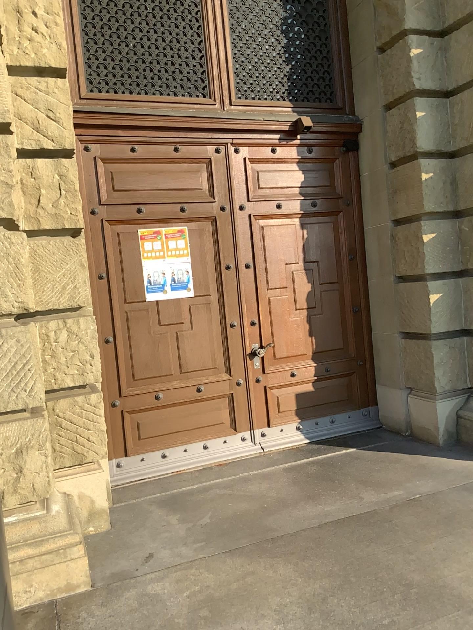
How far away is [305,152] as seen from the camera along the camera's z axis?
15.9ft

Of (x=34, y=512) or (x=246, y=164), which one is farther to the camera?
(x=246, y=164)

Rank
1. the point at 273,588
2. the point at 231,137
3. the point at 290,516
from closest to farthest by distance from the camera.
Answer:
1. the point at 273,588
2. the point at 290,516
3. the point at 231,137

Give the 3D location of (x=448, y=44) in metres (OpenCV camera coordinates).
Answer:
(1.77, -2.19, 4.34)

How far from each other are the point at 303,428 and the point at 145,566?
231 cm

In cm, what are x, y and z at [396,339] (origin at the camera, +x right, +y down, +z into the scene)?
(148, 29, 482)

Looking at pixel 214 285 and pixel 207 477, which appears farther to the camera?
pixel 214 285

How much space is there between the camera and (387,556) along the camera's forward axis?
2824 millimetres

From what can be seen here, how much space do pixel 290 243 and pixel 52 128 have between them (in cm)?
230

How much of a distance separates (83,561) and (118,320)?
198 cm

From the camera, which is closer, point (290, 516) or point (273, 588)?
point (273, 588)

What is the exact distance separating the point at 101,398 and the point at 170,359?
3.45 feet

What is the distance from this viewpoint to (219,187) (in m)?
4.57

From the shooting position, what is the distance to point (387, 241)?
15.9 feet

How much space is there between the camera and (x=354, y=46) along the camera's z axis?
16.3ft

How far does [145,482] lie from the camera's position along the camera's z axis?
4047 millimetres

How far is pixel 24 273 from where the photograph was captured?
2.82 m

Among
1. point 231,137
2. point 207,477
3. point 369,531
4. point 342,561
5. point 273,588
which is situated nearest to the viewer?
point 273,588

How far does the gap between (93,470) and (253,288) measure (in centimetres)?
210

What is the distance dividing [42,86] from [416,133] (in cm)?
300

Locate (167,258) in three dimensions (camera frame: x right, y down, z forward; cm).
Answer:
(-58, -42, 444)

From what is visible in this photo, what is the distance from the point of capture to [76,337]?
340 cm

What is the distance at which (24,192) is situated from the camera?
2.96 meters
